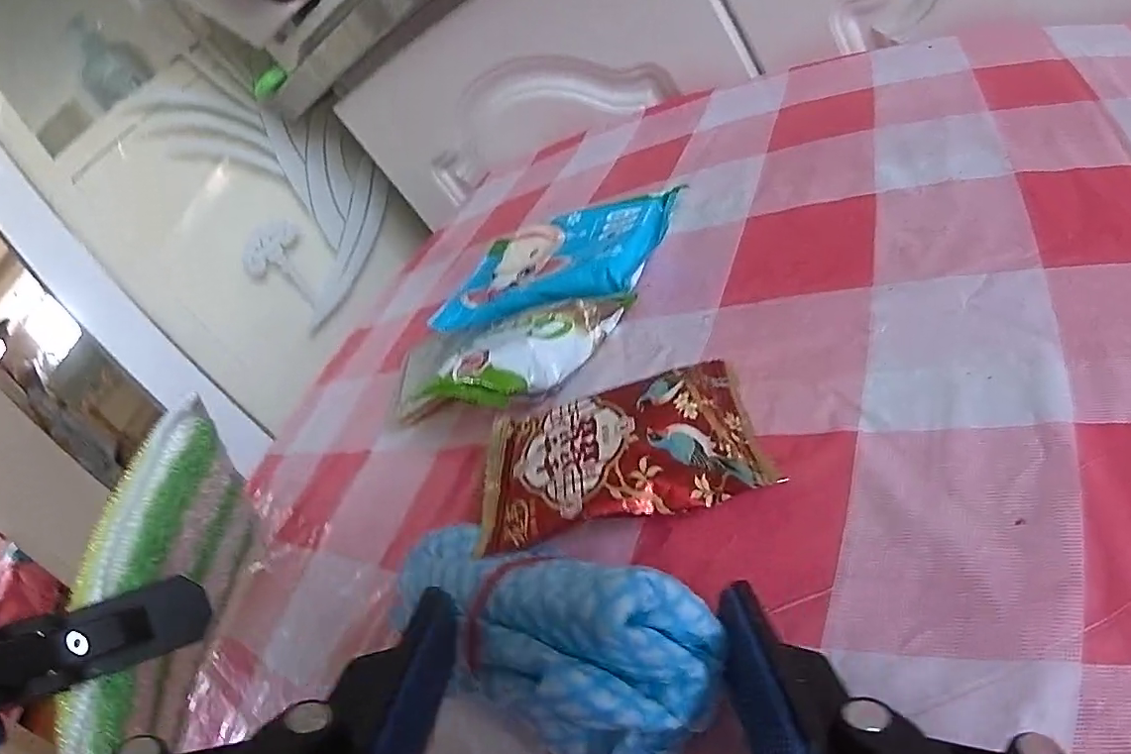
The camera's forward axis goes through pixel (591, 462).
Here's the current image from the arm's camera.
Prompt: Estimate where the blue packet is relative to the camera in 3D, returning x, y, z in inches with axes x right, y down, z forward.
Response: 0.2, -3.1, 9.5

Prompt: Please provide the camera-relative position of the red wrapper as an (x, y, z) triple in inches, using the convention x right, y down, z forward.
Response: 0.8, 0.0, 6.2

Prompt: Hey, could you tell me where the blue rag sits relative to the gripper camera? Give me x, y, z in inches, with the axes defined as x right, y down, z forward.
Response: 0.1, 1.4, 3.9

